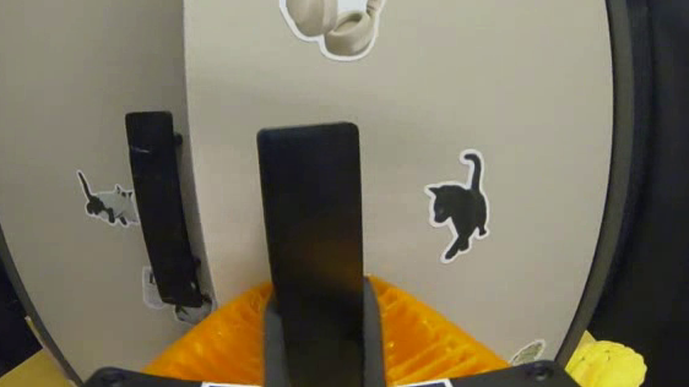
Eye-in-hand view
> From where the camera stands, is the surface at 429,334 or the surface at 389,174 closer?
surface at 429,334
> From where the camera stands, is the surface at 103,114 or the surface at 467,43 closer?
surface at 467,43
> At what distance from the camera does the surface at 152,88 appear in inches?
8.4
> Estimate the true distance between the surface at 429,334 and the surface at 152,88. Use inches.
8.4
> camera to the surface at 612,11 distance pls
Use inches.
6.9
